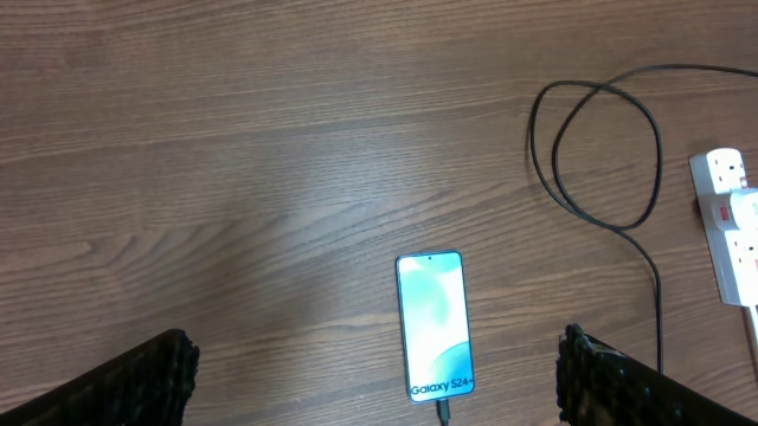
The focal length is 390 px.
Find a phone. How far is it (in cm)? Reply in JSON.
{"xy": [430, 271], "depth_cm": 42.4}
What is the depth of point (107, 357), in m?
0.361
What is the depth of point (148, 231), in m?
0.378
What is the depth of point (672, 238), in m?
0.506
